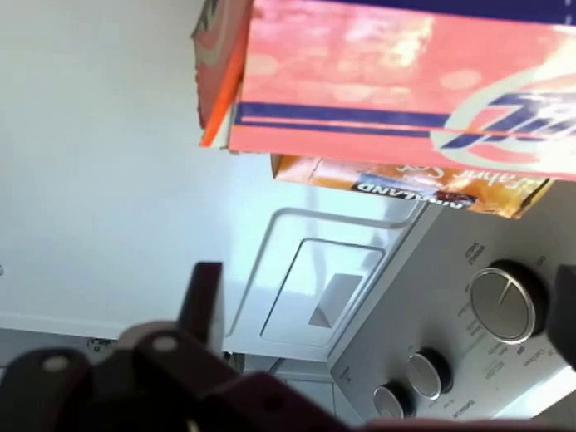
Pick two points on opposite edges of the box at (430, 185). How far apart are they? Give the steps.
Physical span ≈ 17.6 cm
Opposite edges: (272, 165), (538, 199)
Span in the image = sqrt((538 - 272)^2 + (199 - 165)^2) = 268 px
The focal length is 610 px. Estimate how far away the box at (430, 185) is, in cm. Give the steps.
Distance = focal length * physical span / span in the image = 610 * 17.6 / 268 = 40.1 cm
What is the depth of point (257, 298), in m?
0.73
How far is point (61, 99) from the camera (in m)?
0.50
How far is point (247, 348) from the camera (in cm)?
82.3
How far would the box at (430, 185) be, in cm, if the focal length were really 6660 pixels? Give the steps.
Distance = focal length * physical span / span in the image = 6660 * 17.6 / 268 = 437.4 cm
